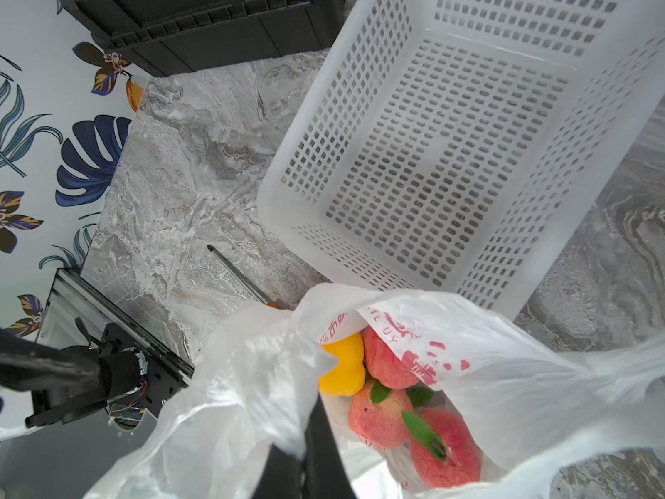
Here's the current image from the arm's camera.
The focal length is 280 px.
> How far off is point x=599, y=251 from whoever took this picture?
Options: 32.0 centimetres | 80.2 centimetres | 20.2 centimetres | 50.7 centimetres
32.0 centimetres
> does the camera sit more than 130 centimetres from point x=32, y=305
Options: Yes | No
No
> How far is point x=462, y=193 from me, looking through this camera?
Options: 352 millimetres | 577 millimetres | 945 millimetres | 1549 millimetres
352 millimetres
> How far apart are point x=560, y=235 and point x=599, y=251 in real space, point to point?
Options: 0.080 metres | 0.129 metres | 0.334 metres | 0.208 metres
0.129 metres
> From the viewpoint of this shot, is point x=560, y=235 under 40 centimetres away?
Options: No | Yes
Yes
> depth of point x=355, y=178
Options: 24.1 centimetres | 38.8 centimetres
38.8 centimetres
